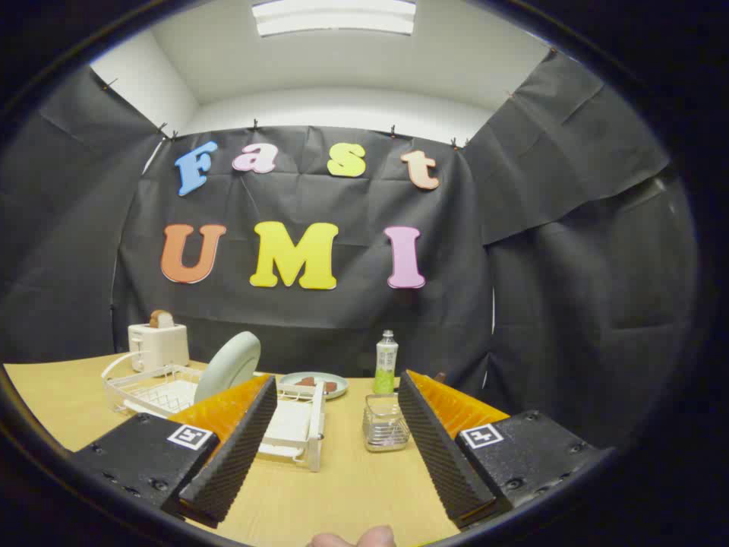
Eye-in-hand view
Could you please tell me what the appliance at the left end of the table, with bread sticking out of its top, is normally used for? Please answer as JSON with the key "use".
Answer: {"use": "toasting slices of bread"}
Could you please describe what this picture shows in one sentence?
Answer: A wide-angle view between two gripper fingers shows a wooden table with a toaster, a dish rack, plates, a bottle and a clear container, in front of black sheeting decorated with colourful letters.
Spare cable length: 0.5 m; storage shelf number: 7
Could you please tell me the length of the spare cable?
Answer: 0.5 m
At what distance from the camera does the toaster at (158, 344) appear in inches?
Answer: About 18.8 inches from the camera.
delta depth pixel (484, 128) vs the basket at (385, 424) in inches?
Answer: About 26.0 inches.
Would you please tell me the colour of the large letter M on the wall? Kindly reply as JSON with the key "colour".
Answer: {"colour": "yellow"}
